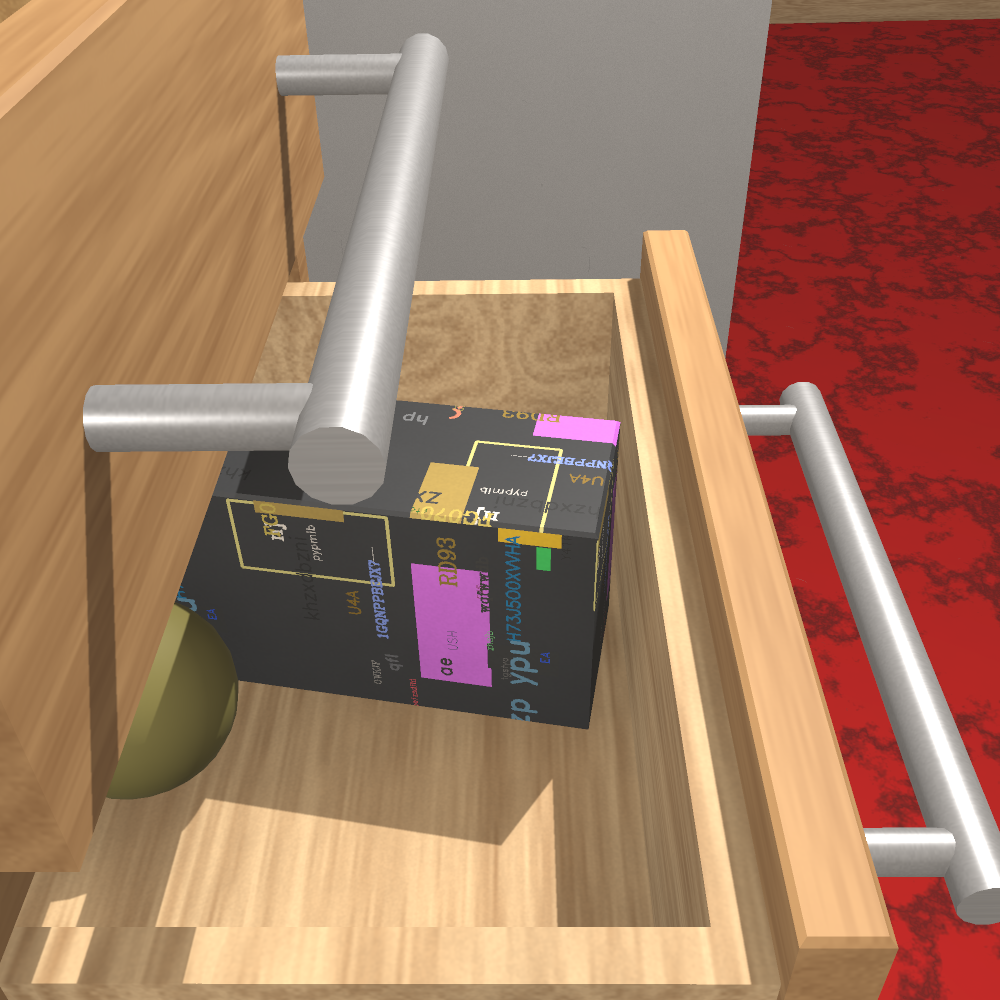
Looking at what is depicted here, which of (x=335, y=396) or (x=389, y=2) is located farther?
(x=389, y=2)

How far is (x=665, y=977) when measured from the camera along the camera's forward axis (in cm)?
14.2

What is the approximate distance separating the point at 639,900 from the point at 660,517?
0.077m

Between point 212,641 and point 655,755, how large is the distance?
9.5 centimetres

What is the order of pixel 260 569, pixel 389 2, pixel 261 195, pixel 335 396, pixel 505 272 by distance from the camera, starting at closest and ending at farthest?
pixel 335 396 → pixel 261 195 → pixel 260 569 → pixel 389 2 → pixel 505 272

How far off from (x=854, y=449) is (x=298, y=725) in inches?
62.47

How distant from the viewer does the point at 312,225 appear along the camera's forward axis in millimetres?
743

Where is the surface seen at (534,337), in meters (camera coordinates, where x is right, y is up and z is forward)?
(0.010, 0.045, 0.299)

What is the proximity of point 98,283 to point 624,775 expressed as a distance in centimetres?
15.9

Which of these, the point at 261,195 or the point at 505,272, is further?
the point at 505,272

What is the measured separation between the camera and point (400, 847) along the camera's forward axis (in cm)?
22.6

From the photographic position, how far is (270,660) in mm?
255

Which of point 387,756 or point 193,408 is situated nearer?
point 193,408

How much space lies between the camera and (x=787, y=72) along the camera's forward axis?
318.4cm

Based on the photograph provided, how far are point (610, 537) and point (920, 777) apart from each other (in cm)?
8.9

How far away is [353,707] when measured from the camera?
25.6 cm

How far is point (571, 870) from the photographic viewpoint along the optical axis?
8.69 inches

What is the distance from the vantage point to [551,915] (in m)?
0.213

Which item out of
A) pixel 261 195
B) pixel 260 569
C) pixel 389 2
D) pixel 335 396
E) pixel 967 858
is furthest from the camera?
pixel 389 2

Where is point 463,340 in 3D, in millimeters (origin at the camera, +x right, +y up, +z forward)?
(-10, 44, 300)

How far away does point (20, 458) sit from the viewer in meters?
0.109

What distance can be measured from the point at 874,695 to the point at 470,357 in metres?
1.147

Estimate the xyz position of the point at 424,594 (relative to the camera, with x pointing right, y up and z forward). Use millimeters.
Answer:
(-16, -20, 231)
